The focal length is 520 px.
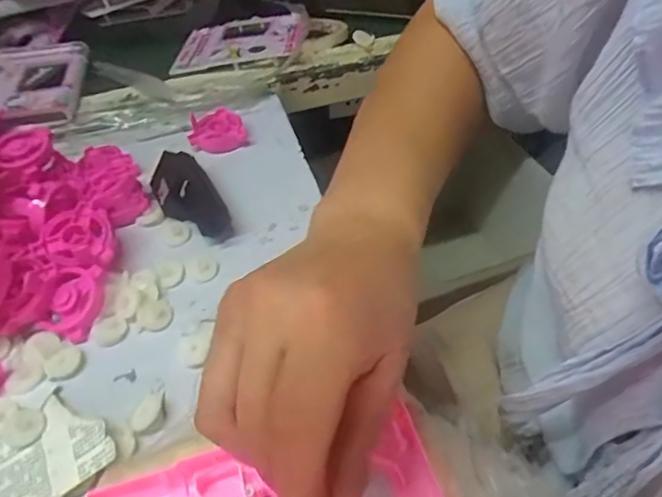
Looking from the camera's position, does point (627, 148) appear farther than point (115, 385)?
No

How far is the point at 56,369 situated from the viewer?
343mm

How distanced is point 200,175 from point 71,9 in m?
0.357

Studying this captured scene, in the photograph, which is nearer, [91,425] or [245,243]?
[91,425]

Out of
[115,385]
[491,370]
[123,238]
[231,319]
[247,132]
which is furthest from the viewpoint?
[247,132]

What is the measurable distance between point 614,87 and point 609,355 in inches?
4.54

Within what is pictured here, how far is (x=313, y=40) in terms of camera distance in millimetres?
584

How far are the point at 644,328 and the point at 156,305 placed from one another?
30.2 cm

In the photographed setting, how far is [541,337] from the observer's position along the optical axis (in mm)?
310

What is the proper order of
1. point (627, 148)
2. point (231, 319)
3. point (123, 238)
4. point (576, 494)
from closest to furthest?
point (231, 319) → point (627, 148) → point (576, 494) → point (123, 238)

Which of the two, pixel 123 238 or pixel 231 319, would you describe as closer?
pixel 231 319

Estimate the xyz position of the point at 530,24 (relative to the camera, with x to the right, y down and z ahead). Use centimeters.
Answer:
(10.5, -11.9, 27.4)

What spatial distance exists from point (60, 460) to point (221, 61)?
17.03 inches

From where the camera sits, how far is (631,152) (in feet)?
0.723

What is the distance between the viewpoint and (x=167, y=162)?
1.440 ft

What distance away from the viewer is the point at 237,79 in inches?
22.15

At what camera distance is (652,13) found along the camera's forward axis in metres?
0.189

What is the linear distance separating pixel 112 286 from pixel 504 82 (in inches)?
12.08

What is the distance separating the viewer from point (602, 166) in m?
0.232

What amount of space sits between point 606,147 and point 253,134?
0.350 meters

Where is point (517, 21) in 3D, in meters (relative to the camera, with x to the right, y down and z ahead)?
(0.100, -0.121, 0.277)

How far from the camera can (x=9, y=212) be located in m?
0.395

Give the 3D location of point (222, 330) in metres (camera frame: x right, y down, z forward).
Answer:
(-0.041, 0.031, 0.197)
